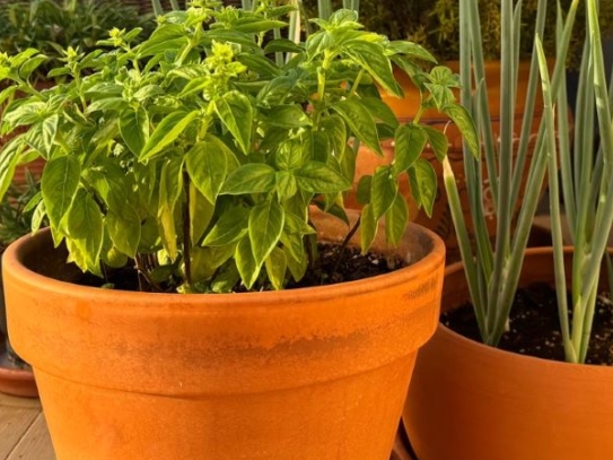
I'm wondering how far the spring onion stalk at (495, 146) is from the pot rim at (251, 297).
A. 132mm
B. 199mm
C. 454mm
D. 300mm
D
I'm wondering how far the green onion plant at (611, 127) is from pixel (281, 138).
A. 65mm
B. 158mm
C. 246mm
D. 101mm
C
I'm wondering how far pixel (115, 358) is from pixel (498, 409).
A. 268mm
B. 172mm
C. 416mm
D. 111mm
A
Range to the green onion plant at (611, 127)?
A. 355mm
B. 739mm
B
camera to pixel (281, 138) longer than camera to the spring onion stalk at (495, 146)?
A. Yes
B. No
B
